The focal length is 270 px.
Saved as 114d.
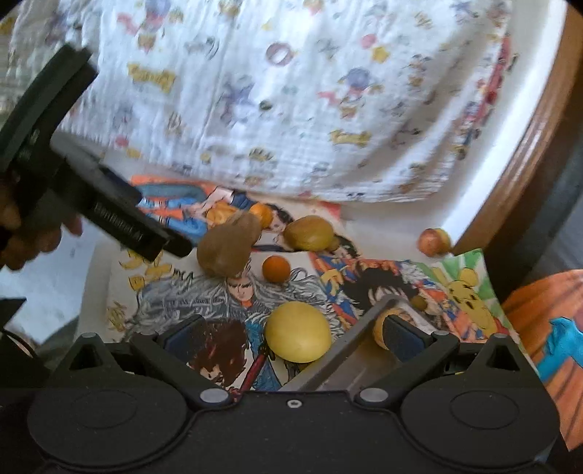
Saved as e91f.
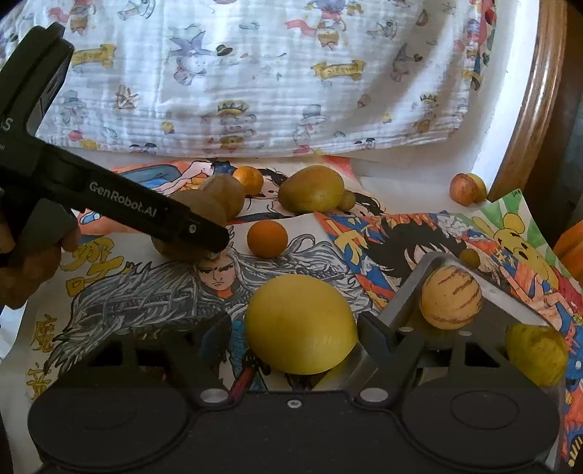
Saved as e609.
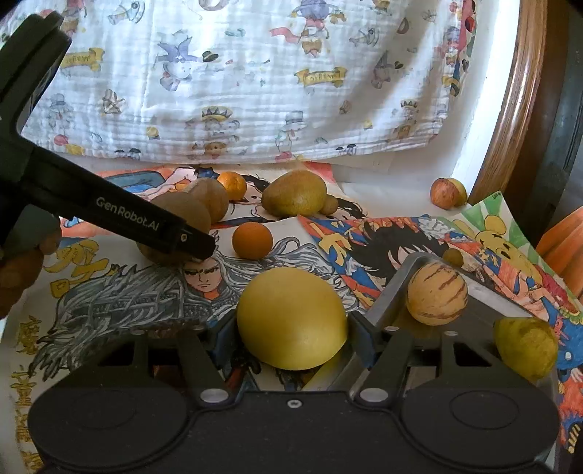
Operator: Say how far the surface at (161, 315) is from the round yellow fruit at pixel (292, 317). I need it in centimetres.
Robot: 9.0 centimeters
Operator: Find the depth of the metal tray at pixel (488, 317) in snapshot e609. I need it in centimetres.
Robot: 22.1 centimeters
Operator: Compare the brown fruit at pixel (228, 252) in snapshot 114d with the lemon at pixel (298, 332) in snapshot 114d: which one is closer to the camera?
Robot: the lemon
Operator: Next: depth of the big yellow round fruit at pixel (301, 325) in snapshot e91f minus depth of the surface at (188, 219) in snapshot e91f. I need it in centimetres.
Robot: -3.5 centimeters
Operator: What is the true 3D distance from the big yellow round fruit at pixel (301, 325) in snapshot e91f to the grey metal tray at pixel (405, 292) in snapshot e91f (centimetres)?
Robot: 12.8 centimeters
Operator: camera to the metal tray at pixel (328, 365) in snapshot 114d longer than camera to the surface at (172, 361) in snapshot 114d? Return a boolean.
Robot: true
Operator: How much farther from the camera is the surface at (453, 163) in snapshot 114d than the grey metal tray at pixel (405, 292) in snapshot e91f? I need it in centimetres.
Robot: 29.4 centimeters
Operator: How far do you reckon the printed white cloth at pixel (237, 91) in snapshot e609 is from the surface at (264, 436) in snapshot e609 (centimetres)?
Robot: 32.8 centimeters
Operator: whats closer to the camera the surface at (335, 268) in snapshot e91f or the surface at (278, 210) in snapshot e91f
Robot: the surface at (335, 268) in snapshot e91f
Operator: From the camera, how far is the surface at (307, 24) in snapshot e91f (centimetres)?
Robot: 23.6 centimeters
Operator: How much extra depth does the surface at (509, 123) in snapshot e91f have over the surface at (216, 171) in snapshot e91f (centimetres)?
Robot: 7.1 centimeters
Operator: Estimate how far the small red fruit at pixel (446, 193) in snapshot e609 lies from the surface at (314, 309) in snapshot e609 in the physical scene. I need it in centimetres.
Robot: 47.5 centimeters
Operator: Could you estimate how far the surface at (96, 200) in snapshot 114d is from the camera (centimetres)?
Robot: 12.3 centimeters
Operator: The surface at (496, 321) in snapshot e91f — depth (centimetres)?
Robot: 21.0 centimeters
